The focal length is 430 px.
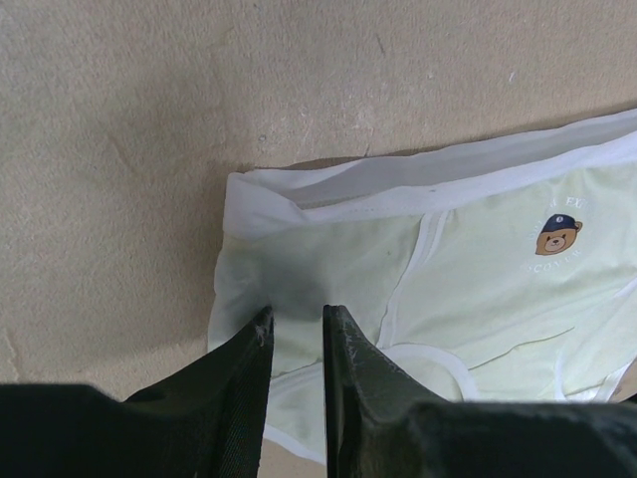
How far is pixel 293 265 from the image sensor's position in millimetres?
142

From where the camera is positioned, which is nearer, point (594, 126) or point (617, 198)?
point (594, 126)

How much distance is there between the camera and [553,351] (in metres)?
0.237

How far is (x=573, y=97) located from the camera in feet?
0.486

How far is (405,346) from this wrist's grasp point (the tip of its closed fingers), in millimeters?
61

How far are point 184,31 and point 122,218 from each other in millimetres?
50

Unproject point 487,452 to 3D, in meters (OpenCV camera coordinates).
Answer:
(0.013, 0.016, 0.031)

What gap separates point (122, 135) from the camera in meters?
0.104

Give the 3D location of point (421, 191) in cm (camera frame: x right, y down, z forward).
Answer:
(3.5, -1.6, 14.3)

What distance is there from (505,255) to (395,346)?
6.0cm

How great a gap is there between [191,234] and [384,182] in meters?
0.061

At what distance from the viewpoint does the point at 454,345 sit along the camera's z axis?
0.654ft

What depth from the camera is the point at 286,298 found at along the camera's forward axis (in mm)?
148

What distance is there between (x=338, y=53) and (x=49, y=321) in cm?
11.0

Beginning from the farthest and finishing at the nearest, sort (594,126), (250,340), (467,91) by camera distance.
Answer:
(594,126) > (467,91) > (250,340)

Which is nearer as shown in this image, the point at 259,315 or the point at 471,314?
the point at 259,315

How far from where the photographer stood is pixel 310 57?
0.360 ft

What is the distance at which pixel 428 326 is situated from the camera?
0.185 metres

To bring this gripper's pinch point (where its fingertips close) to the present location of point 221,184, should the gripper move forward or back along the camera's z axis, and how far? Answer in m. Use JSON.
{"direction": "back", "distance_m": 0.029}

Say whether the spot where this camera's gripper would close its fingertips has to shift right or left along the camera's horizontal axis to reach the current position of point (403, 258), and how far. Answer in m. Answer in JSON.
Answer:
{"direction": "right", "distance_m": 0.036}

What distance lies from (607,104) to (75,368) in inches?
8.13

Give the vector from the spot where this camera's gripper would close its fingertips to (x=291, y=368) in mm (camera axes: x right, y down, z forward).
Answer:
(-7, 25, 20)

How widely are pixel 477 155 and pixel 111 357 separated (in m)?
0.137

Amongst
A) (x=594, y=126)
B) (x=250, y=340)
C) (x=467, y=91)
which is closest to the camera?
(x=250, y=340)

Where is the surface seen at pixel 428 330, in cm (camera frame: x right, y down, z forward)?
(4.8, 4.0, 18.6)

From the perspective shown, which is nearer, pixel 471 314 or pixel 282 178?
pixel 282 178

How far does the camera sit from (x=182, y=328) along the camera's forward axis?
140mm
